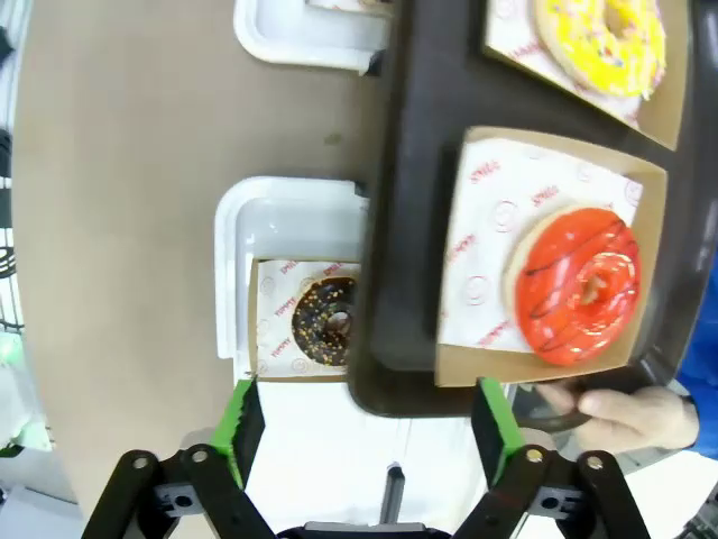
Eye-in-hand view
Euclidean distance the point at column 244, row 212 to the red donut at column 578, row 286 - 28 cm
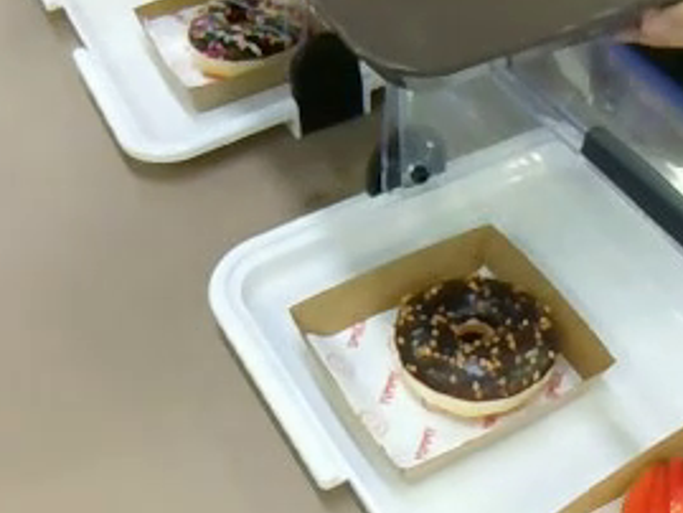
Euclidean distance the point at column 323, row 361 to the point at column 542, row 115 - 26 cm
